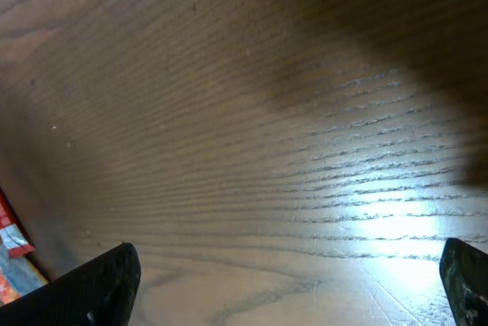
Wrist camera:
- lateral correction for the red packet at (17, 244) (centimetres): 28.7 left
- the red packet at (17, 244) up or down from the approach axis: down
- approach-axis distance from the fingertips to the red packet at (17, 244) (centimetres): 17.7
